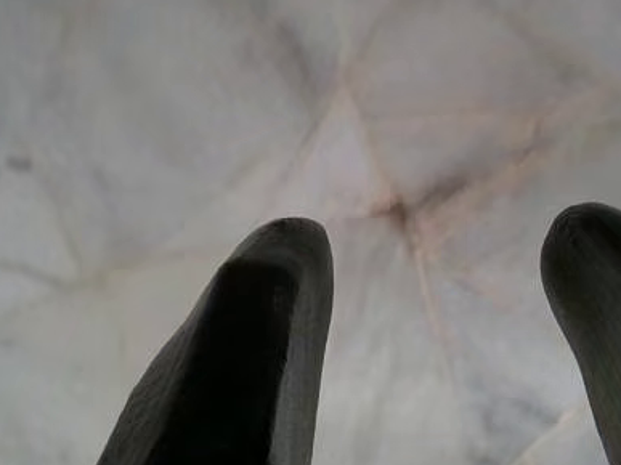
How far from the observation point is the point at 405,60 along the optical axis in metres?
0.678

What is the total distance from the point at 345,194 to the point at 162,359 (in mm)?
622

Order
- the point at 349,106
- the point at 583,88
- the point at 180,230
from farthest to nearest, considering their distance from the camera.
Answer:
the point at 180,230 > the point at 349,106 > the point at 583,88

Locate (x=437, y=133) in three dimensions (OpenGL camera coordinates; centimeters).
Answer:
(13.4, 10.4, -67.4)

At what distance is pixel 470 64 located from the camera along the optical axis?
65.4 cm

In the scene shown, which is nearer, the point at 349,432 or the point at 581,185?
the point at 581,185

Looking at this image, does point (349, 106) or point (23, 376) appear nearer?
point (349, 106)

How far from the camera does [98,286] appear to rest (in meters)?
0.857

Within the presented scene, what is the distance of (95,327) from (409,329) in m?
0.406

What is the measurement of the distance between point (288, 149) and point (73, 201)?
0.301 meters

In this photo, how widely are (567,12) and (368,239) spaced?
12.38 inches

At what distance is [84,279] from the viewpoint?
0.863 meters

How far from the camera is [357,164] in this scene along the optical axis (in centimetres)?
70.8

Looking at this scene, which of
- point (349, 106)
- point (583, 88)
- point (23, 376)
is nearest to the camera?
point (583, 88)

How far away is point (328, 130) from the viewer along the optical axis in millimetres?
716

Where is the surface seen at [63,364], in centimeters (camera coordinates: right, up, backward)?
(-31.2, -16.8, -89.3)

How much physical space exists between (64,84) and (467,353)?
59.5cm

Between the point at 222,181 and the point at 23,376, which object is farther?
the point at 23,376

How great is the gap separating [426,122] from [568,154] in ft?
0.495

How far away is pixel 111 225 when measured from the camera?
33.00 inches

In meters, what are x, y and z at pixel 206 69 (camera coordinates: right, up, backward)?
(-0.119, 0.190, -0.769)

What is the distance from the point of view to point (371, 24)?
688 millimetres

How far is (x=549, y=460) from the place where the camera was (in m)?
0.674
